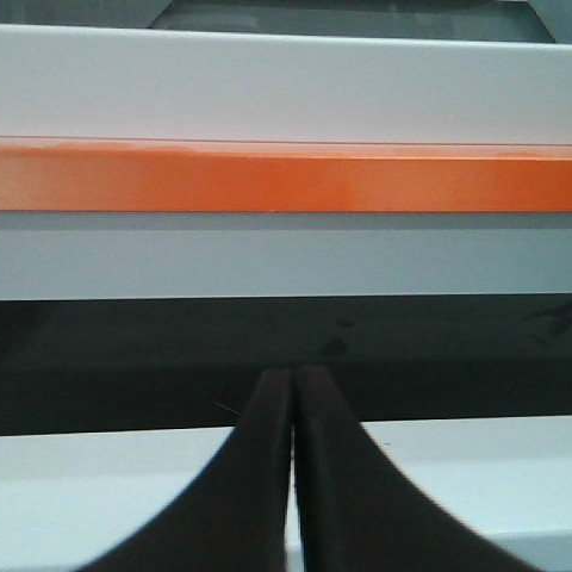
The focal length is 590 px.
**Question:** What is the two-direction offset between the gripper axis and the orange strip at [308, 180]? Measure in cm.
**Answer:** Shift 0.6cm right and 2.3cm up.

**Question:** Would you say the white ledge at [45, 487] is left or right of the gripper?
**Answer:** Easy: left.

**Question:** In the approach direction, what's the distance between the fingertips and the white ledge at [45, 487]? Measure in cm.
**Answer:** About 7.9cm along the axis.

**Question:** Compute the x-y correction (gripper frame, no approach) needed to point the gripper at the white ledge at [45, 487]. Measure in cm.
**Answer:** The gripper should go 9.5cm left and 9.3cm down.

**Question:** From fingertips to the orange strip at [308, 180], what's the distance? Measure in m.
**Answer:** I estimate 0.099m.

